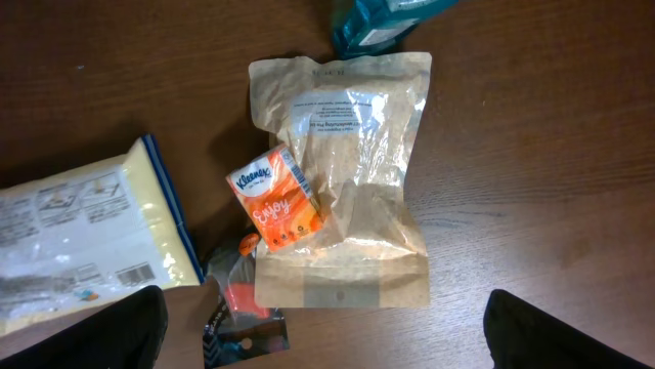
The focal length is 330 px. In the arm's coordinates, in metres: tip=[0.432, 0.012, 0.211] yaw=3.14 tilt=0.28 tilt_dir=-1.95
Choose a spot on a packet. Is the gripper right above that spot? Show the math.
Packet: pixel (340, 108)
Going straight down, the gripper lands at: (302, 191)
Offset right in the picture ≈ 0.030 m
Offset up in the picture ≈ 0.065 m
Picture right, in the arm's axes = (cos(yaw), sin(yaw)) = (cos(3.14), sin(3.14)) = (-1.000, 0.002)
Picture up, in the arm's axes = (-sin(yaw), cos(yaw)) = (-0.002, -1.000)
Move = offset right × picture right + offset up × picture up = 0.030 × (-1.000, 0.002) + 0.065 × (-0.002, -1.000) = (-0.030, -0.065) m
New position = tip + move = (0.432, 0.012) + (-0.030, -0.065) = (0.402, -0.053) m
Length of the move = √((-0.030)² + (-0.065)²) = 0.072 m
Lined up (within 0.02 m)? 0.072 ≥ 0.02, so no
